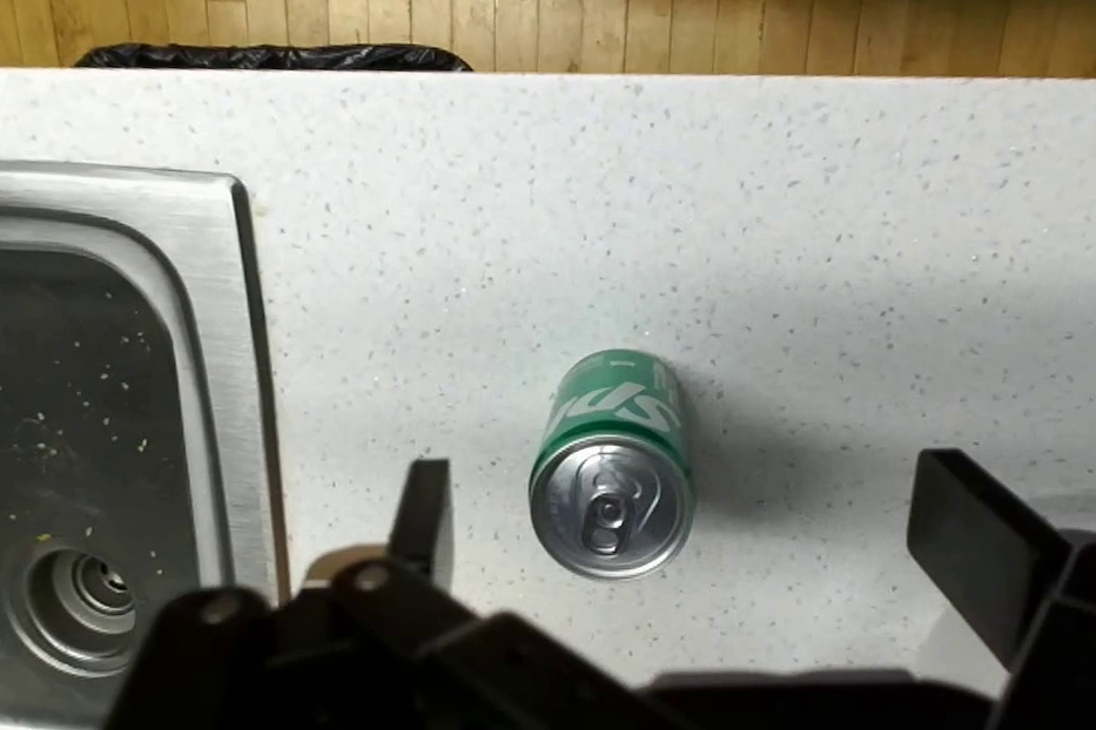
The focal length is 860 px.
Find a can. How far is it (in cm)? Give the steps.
Location: (610, 479)
Edge pixels: (532, 474), (689, 455)
Size in the image = √((689 − 532)² + (474 − 455)²) = 158 px
True size ≈ 5.3 cm
Distance = focal length × true size / size in the image = 860 × 5.3 / 158 = 28.8 cm
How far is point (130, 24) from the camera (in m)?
1.28
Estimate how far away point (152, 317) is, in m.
0.40
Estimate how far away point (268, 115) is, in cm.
36.4
